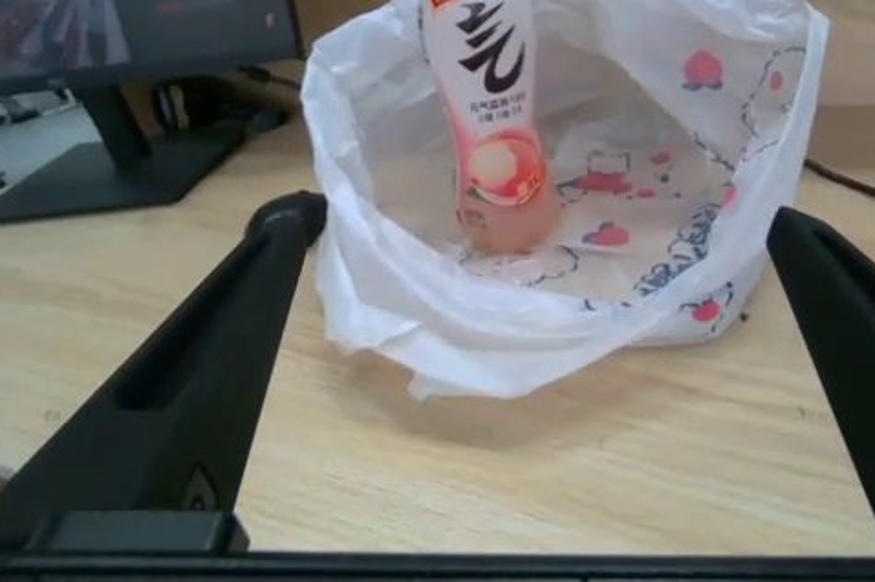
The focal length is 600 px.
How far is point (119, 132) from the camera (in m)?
0.618
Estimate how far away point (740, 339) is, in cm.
29.6
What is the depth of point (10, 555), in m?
0.057
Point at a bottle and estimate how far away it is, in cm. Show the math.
Position in the image: (486, 99)
Edges: (442, 97), (533, 85)
Apparent size = sqrt((533 - 442)^2 + (97 - 85)^2) = 92 px
Physical size ≈ 5.3 cm
Depth = focal length * physical size / apparent size = 600 * 5.3 / 92 = 34.6 cm
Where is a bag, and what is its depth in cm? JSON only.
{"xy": [647, 308], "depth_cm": 27.9}
